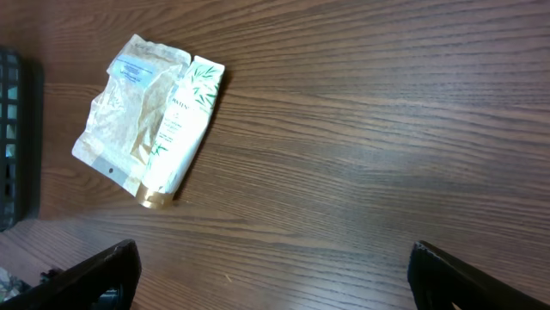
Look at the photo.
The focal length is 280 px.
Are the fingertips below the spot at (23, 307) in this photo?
No.

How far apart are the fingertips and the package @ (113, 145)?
My estimate: 41.2 centimeters.

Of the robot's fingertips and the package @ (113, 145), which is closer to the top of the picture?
The package @ (113, 145) is nearer the top of the picture than the robot's fingertips.

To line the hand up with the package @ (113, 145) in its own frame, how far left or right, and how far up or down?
Go 24.5 centimeters to the left and 9.3 centimeters down.

